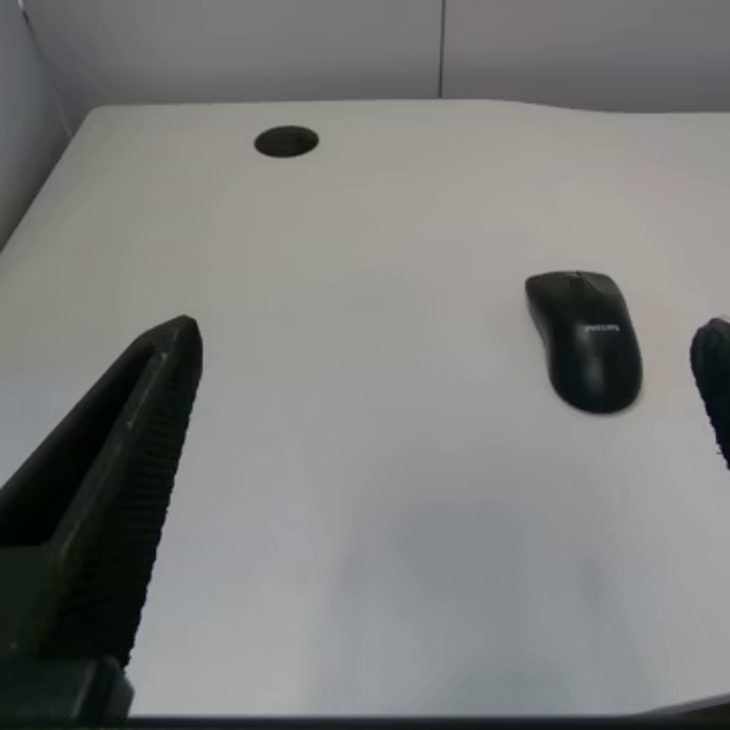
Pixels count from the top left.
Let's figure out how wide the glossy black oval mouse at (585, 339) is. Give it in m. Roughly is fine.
0.05 meters.
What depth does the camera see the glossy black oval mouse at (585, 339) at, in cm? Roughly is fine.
38 centimeters.
